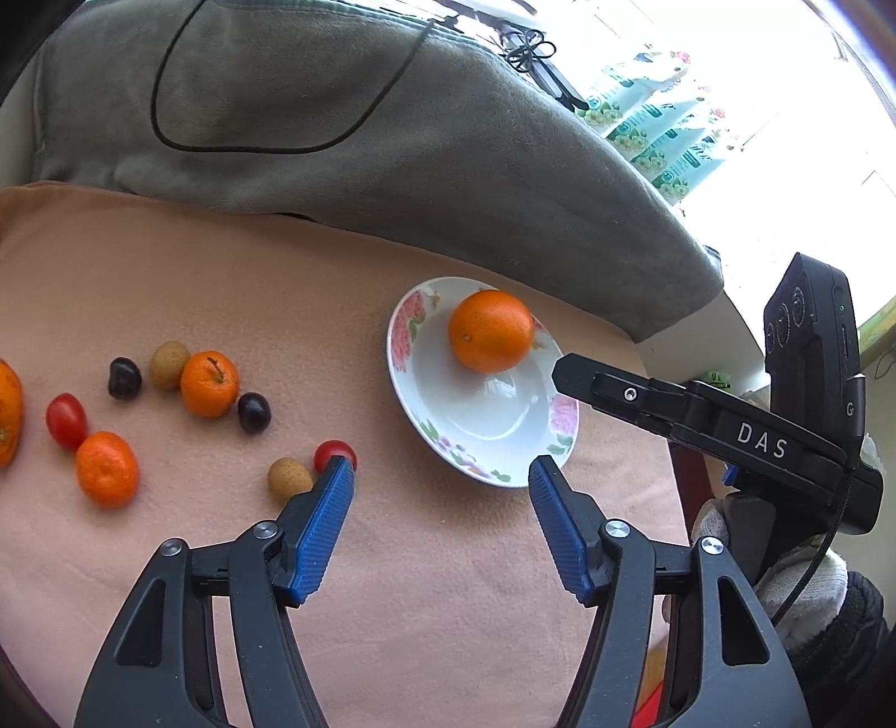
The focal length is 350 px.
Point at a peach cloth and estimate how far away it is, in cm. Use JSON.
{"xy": [443, 617], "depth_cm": 18.0}
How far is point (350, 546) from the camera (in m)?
0.181
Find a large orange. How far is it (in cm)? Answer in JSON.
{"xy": [490, 327], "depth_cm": 23.9}
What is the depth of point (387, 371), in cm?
25.0
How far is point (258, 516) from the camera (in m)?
0.162
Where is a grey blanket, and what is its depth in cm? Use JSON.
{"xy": [468, 165], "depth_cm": 21.6}
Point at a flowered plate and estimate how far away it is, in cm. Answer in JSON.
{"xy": [490, 425], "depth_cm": 26.8}
